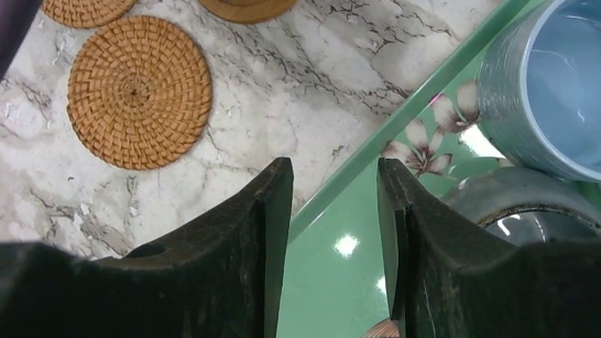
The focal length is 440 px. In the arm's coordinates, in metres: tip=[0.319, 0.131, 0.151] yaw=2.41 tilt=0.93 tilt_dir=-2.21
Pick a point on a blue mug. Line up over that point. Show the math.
Blue mug: pixel (583, 83)
Where the gripper would land: (363, 149)
Gap right in the image ≈ 0.134 m
Gap up in the image ≈ 0.040 m
Image right, in the arm's axes = (cos(yaw), sin(yaw)) = (cos(2.41), sin(2.41)) = (-0.744, 0.668)
Image up, in the arm's axes = (-sin(yaw), cos(yaw)) = (-0.668, -0.744)
Move = gap right × image right + gap up × image up = 0.134 × (-0.744, 0.668) + 0.040 × (-0.668, -0.744) = (-0.126, 0.060) m
Goal = tip + move = (0.319, 0.131) + (-0.126, 0.060) = (0.193, 0.191) m
Length of the move = √((-0.126)² + 0.060²) = 0.140 m
Lined up before moving (within 0.02 m)? 0.140 ≥ 0.02, so no
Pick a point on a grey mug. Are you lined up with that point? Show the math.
Grey mug: pixel (517, 199)
Where the gripper would land: (363, 149)
Gap right in the image ≈ 0.073 m
Gap up in the image ≈ -0.019 m
Image right, in the arm's axes = (cos(yaw), sin(yaw)) = (cos(2.41), sin(2.41)) = (-0.744, 0.668)
Image up, in the arm's axes = (-sin(yaw), cos(yaw)) = (-0.668, -0.744)
Move = gap right × image right + gap up × image up = 0.073 × (-0.744, 0.668) + (-0.019) × (-0.668, -0.744) = (-0.042, 0.063) m
Goal = tip + move = (0.319, 0.131) + (-0.042, 0.063) = (0.277, 0.194) m
Length of the move = √((-0.042)² + 0.063²) = 0.076 m
Lined up (within 0.02 m)? 0.076 ≥ 0.02, so no
